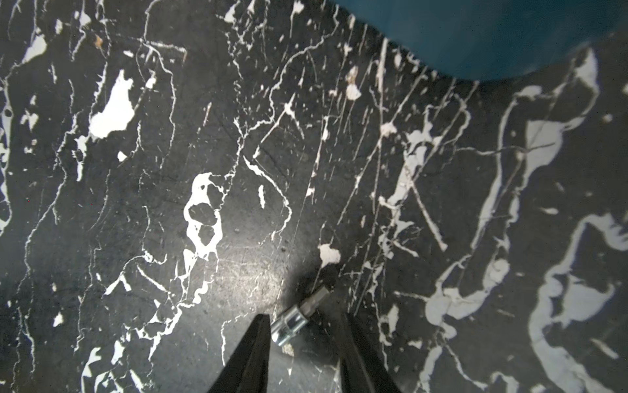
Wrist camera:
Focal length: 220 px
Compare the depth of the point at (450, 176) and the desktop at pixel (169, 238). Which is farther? The desktop at pixel (169, 238).
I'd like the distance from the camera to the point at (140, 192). 12.9 centimetres.
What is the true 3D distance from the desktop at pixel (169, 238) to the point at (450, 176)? 14.8 centimetres.
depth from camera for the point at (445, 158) 9.8 centimetres.
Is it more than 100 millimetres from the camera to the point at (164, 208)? Yep.
